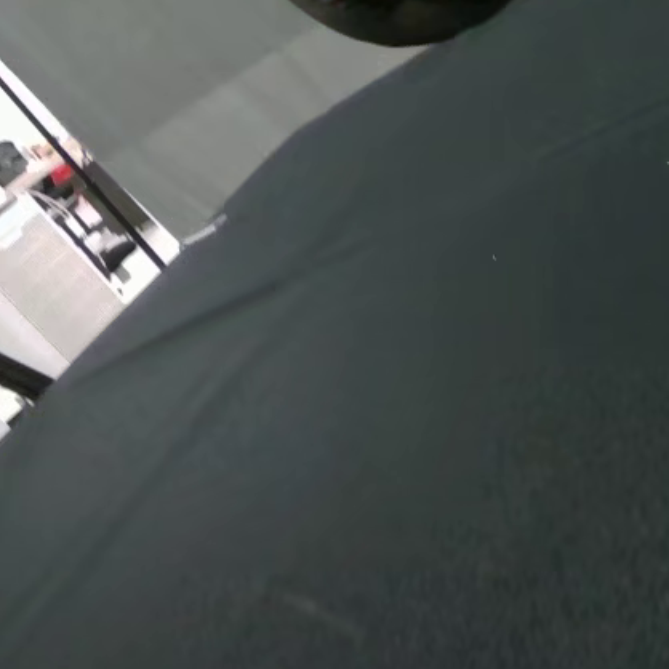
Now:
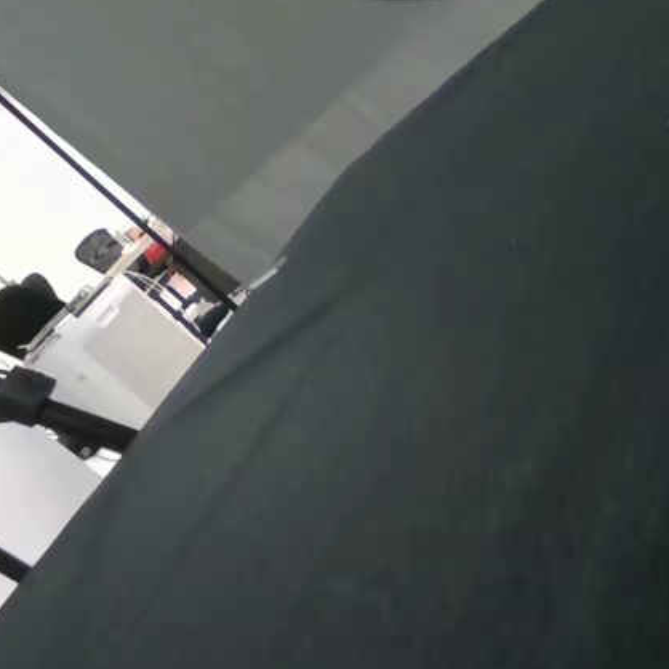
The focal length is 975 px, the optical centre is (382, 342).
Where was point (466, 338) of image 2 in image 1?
[442, 353]
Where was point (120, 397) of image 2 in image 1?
[14, 325]
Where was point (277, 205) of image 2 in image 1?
[204, 148]
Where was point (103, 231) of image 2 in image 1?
[9, 144]
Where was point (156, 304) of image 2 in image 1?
[61, 231]
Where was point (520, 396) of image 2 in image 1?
[508, 431]
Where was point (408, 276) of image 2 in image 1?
[372, 268]
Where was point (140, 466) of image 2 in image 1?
[55, 423]
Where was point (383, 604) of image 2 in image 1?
[355, 635]
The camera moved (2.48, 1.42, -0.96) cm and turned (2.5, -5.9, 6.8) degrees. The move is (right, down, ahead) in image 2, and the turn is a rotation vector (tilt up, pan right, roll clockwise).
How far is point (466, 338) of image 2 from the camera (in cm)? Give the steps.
Same point in image 1: (442, 353)
Lens distortion: small
Corrected for the turn = (442, 353) rotated by (-2.5, 5.9, -6.8) degrees = (547, 383)
Shift in x = 547 − 466 = 81 px
Pixels from centre = 547 − 382 = 165 px
Depth = (focal length × move right − pixels from centre × move ahead) ÷ shift = (975 × 2.48 − 165 × (-0.96)) ÷ 81 = (2418 − (-158.4)) ÷ 81 = 2576.4 ÷ 81 = 31.8 cm
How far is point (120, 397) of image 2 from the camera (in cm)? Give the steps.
Same point in image 1: (14, 325)
Lens distortion: small
Corrected for the turn = (14, 325) rotated by (-2.5, 5.9, -6.8) degrees = (127, 404)
Shift in x = 127 − 120 = 7 px, too small to triangulate
Depth ≈ 255.6 cm
